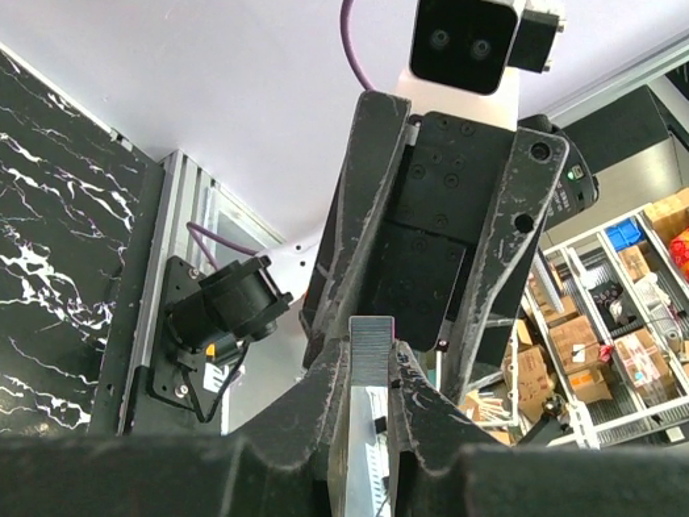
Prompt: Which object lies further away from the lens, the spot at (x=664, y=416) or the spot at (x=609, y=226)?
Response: In terms of distance to the camera, between the spot at (x=664, y=416) and the spot at (x=609, y=226) the larger belongs to the spot at (x=609, y=226).

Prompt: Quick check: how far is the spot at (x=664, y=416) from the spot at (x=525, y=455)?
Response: A string stretched from the spot at (x=664, y=416) to the spot at (x=525, y=455) would measure 405.8 cm.

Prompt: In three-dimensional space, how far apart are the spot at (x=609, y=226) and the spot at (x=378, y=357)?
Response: The real-world distance between the spot at (x=609, y=226) and the spot at (x=378, y=357) is approximately 419.3 cm.

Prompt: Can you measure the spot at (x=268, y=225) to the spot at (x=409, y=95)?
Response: The distance of the spot at (x=268, y=225) from the spot at (x=409, y=95) is about 73.9 cm.

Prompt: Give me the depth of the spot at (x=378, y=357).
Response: Measured from the camera, the spot at (x=378, y=357) is 14.8 cm away.

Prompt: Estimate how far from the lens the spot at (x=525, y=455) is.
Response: The depth of the spot at (x=525, y=455) is 3.5 cm.

